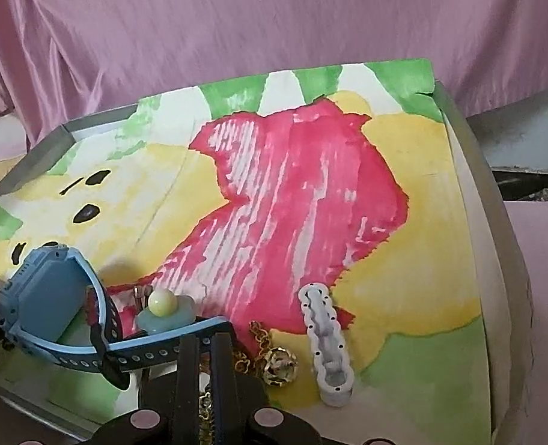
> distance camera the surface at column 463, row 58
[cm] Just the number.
71.9
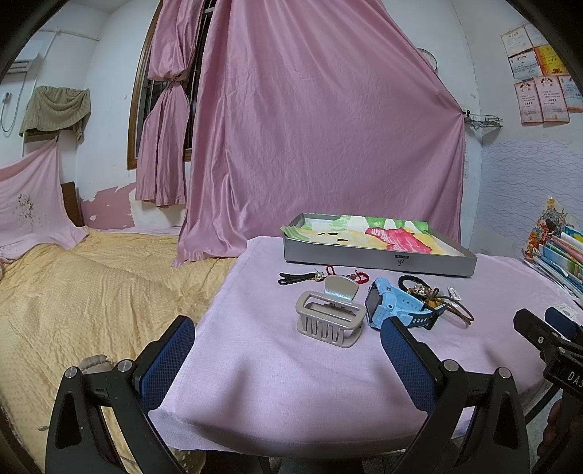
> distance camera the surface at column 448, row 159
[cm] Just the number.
96.0
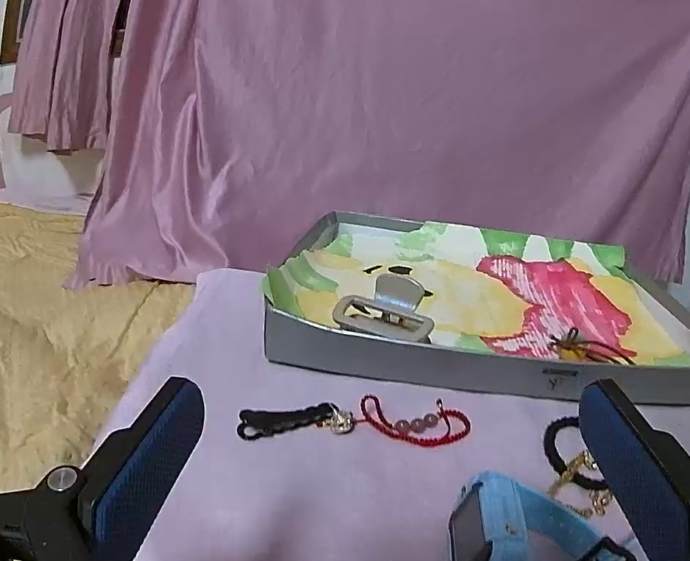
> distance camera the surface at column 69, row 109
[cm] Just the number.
113.2
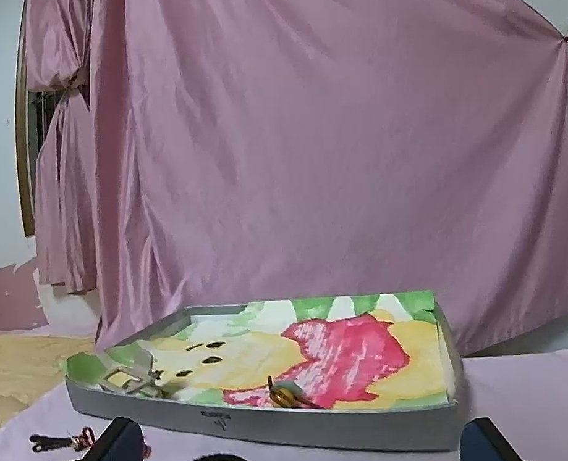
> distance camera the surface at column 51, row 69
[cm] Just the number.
136.3
